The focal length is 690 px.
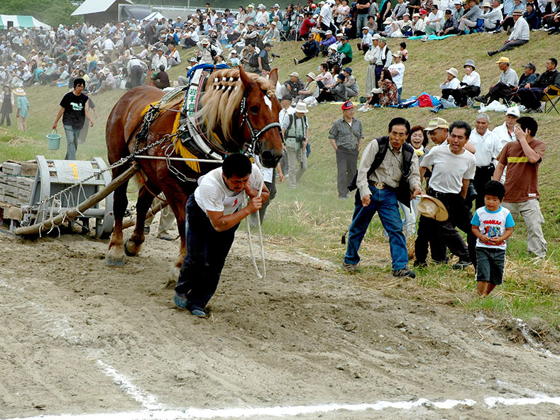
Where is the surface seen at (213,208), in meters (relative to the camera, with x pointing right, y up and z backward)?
(-0.53, 0.01, -5.58)

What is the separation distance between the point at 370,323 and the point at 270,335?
3.28 ft

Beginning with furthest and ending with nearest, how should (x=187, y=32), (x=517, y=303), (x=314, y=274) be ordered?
(x=187, y=32)
(x=314, y=274)
(x=517, y=303)

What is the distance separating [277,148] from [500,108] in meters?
10.1

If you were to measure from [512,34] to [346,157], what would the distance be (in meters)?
8.85

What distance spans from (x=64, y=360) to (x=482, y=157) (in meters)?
6.77

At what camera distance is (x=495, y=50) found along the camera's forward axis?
19.8m

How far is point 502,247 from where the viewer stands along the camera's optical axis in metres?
7.14

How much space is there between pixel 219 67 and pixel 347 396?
13.1ft

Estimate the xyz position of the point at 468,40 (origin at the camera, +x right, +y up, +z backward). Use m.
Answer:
(5.90, 5.33, -21.63)

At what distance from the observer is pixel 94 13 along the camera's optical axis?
149ft

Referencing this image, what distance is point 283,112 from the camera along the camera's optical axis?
14414 mm

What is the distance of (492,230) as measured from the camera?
23.4 feet

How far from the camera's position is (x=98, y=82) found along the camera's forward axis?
32742 millimetres

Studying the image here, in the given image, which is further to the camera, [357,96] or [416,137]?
[357,96]

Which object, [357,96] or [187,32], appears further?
[187,32]

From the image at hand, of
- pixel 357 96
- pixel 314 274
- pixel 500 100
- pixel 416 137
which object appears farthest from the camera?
pixel 357 96

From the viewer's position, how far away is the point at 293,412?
4.30 meters

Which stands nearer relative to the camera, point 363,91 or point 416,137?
point 416,137

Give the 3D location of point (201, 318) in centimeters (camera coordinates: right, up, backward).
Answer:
(-68, -94, -600)

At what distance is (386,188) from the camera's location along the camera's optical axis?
8.11 m

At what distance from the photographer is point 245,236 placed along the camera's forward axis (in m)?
10.9

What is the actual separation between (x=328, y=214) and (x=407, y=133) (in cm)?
415
